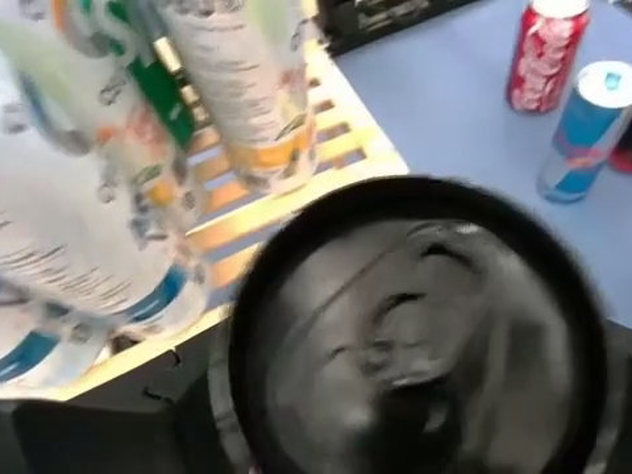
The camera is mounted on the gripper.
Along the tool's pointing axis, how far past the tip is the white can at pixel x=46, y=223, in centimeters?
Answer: Something like 3.1cm.
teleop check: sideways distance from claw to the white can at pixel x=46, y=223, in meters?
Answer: Around 0.113m left.
